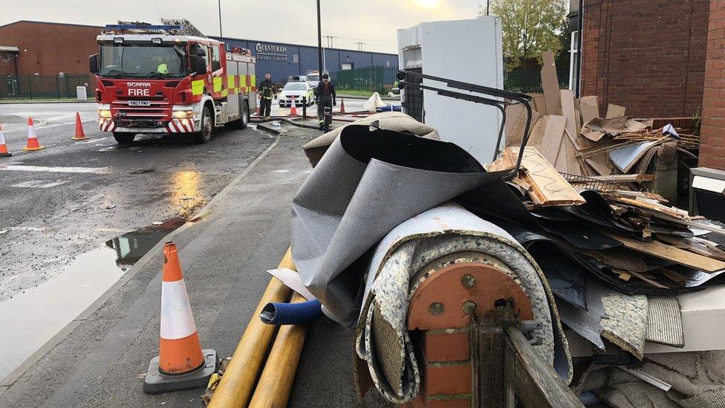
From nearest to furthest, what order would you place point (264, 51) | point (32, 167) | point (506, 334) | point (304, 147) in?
point (506, 334) < point (304, 147) < point (32, 167) < point (264, 51)

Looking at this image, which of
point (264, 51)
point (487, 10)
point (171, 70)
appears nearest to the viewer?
point (171, 70)

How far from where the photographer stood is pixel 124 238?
7.44 metres

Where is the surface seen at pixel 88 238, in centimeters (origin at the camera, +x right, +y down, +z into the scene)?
(-347, 44, 743)

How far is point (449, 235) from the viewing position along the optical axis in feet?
7.36

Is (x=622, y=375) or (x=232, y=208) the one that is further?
(x=232, y=208)

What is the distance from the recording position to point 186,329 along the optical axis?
3727 millimetres

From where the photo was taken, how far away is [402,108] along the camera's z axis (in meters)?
10.2

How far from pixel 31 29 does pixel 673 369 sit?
217ft

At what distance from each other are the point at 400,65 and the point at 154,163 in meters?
6.89

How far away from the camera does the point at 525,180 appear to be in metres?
3.39

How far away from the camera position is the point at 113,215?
8.66 meters

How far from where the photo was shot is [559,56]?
3978 centimetres

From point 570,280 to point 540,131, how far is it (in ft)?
17.0

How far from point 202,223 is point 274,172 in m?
4.09

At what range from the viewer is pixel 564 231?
116 inches

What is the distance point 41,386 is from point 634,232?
362 centimetres

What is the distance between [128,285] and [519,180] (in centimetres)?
386

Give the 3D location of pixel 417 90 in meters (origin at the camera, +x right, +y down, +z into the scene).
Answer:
(0.90, -1.85, 9.55)

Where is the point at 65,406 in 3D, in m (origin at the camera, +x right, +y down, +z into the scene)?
(-1.75, 1.20, 3.47)

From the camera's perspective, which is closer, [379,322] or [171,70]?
[379,322]

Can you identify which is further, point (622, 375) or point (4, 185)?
point (4, 185)

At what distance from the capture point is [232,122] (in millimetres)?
22500
